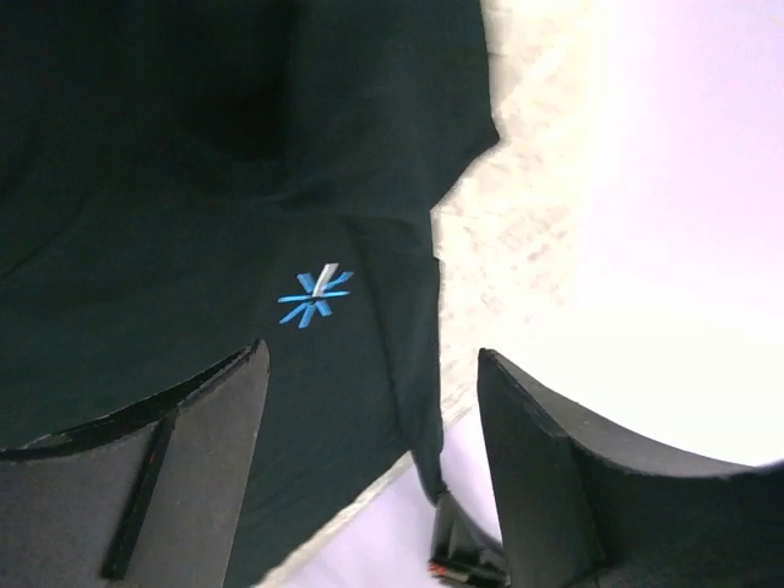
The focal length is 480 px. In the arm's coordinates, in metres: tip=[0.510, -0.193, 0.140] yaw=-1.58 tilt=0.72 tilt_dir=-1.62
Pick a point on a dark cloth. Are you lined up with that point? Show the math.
Dark cloth: at (202, 152)
Going straight down, the gripper lands at: (200, 177)
Gap right in the image ~ 0.004 m
Gap up in the image ~ 0.011 m
Image right, in the arm's axes = (cos(yaw), sin(yaw)) = (cos(-1.58), sin(-1.58)) = (-0.009, -1.000)
Image up, in the arm's axes = (-sin(yaw), cos(yaw)) = (1.000, -0.009)
Move = gap right * image right + gap up * image up = 0.004 * (-0.009, -1.000) + 0.011 * (1.000, -0.009) = (0.011, -0.004) m
Target = tip + move = (0.510, -0.193) + (0.011, -0.004) = (0.521, -0.197) m
Length of the move = sqrt(0.011**2 + (-0.004)**2) = 0.012 m
Lined up (within 0.02 m)? 0.012 < 0.02, so yes
